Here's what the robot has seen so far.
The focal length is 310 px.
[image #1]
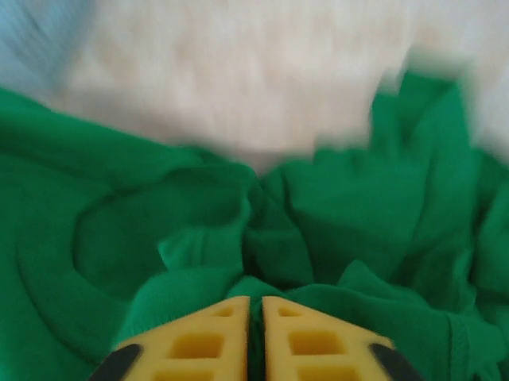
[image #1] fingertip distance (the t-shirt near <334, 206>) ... 15.6 cm
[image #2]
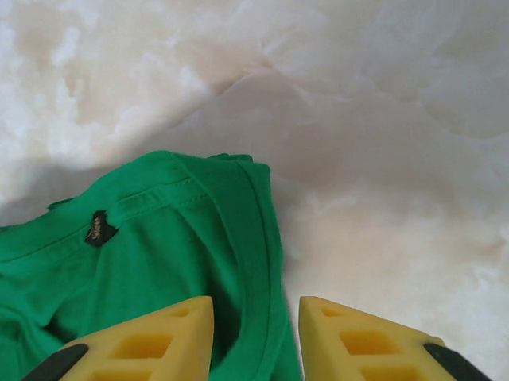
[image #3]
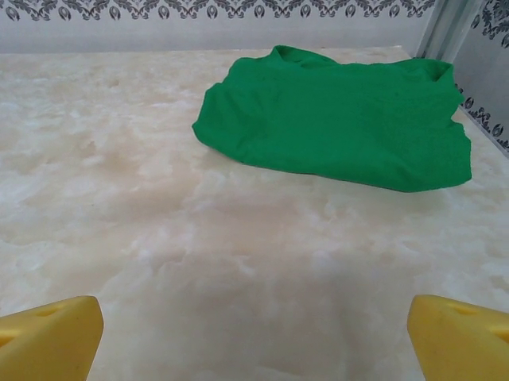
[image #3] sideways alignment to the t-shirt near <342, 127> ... 6.5 cm to the right
